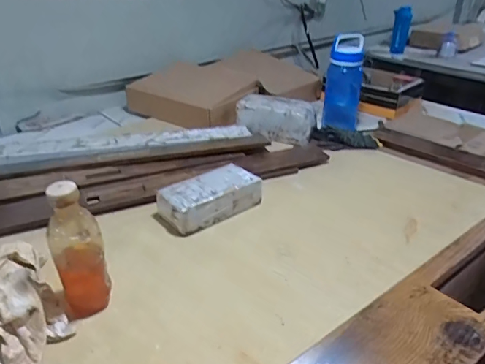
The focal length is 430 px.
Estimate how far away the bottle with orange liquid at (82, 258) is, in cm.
61.7
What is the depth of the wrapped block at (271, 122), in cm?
123.7
